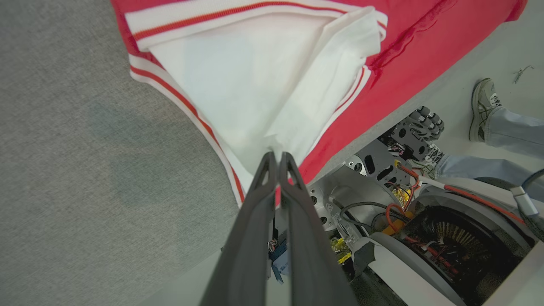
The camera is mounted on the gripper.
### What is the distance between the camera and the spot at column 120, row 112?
13.8 centimetres

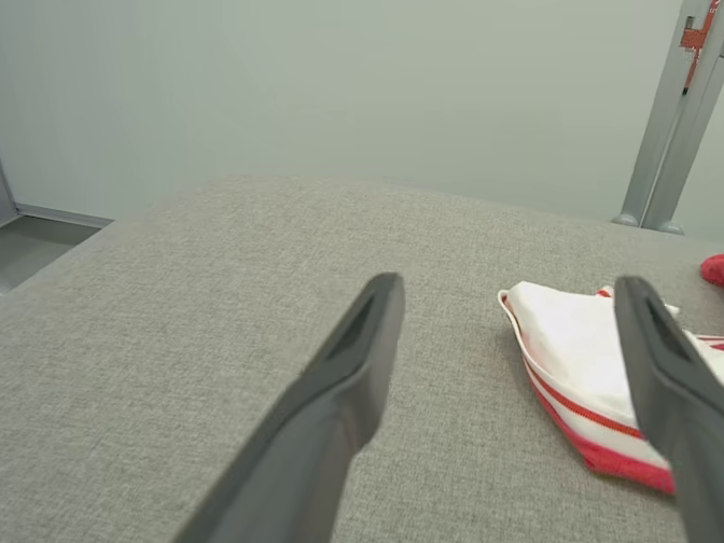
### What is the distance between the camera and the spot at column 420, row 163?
74.2 centimetres

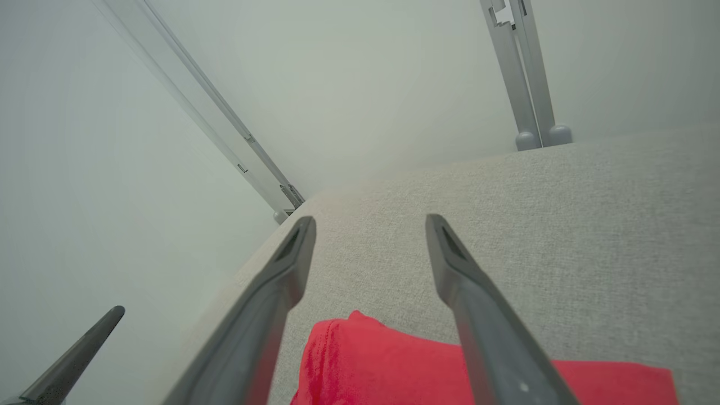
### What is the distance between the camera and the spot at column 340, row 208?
50.4 centimetres

